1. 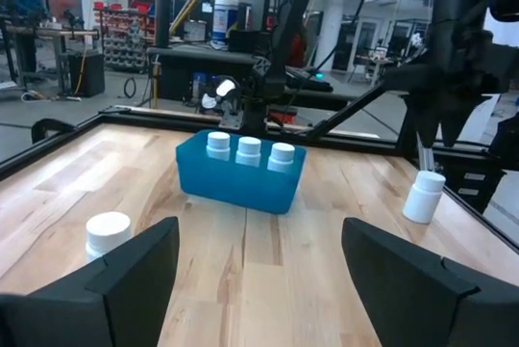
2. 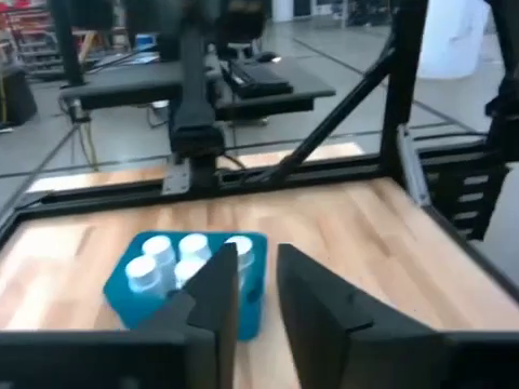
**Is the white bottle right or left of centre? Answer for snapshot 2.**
left

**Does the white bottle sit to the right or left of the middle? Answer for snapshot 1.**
right

